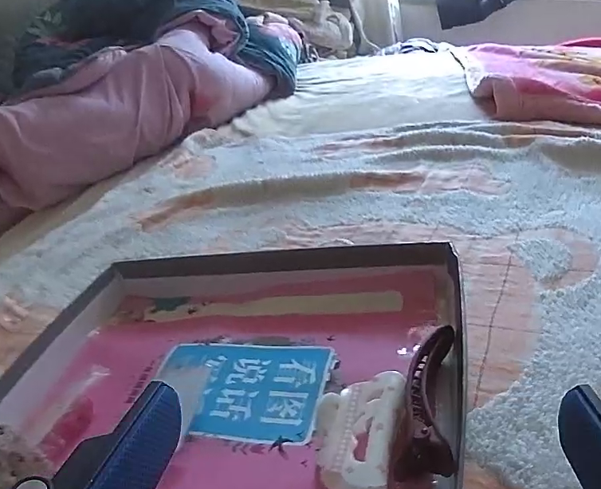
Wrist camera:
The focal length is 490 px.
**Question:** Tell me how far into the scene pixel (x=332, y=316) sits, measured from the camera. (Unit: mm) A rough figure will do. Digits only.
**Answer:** 354

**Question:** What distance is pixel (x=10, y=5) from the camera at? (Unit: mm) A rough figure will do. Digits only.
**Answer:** 1372

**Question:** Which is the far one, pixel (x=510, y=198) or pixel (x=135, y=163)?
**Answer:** pixel (x=135, y=163)

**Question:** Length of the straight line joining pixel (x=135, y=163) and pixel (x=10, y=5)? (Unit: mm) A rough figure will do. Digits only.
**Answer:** 1103

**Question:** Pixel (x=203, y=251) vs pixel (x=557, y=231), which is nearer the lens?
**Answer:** pixel (x=557, y=231)

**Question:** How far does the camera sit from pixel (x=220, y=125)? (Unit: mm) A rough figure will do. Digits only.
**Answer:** 1069

